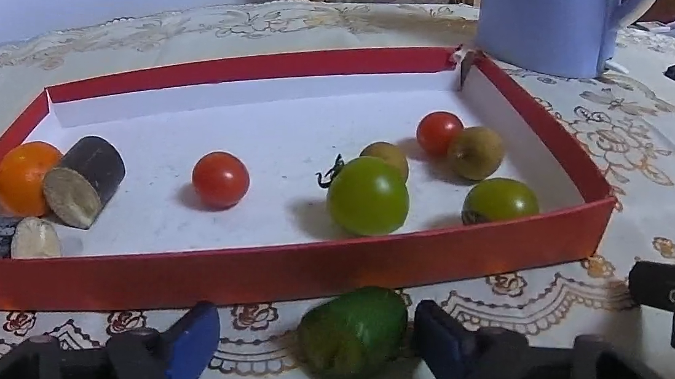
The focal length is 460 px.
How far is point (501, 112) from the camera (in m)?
0.27
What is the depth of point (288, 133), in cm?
27.7
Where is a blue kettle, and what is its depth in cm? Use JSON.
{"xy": [553, 11], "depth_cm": 35.3}
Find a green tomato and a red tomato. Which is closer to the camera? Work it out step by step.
Green tomato: at (366, 194), depth ≈ 18.6 cm
Red tomato: at (219, 177), depth ≈ 20.8 cm
Depths: 18.6 < 20.8
Closer to the camera: green tomato
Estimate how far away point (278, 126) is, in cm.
28.4
